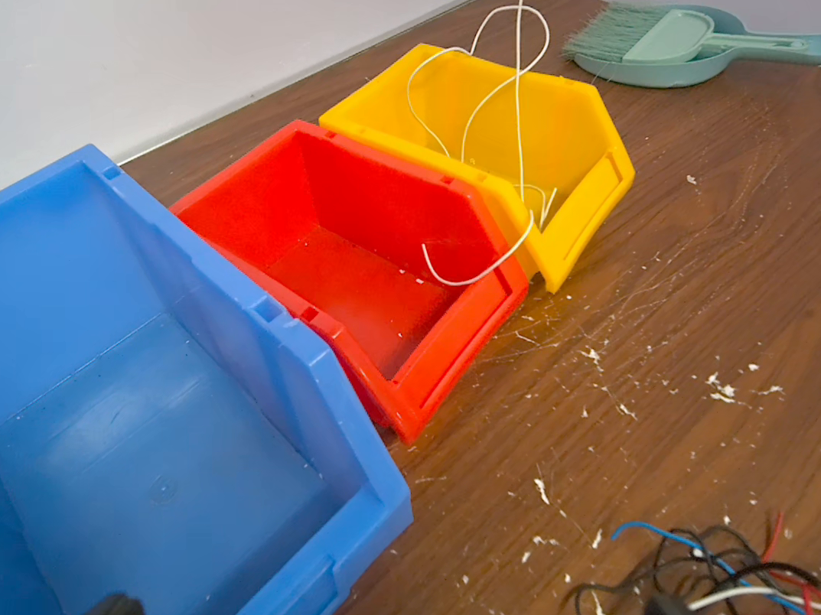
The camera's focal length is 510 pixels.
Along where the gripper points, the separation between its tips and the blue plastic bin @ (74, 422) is 19 centimeters.
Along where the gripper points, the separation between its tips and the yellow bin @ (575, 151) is 31 centimeters.
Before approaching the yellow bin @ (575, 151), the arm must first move 14 centimeters to the right and 2 centimeters up.
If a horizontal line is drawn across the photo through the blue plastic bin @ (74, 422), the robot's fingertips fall below it.
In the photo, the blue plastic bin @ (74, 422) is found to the left of the gripper.
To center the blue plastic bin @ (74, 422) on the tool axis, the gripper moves 19 centimeters to the left and 10 centimeters down.
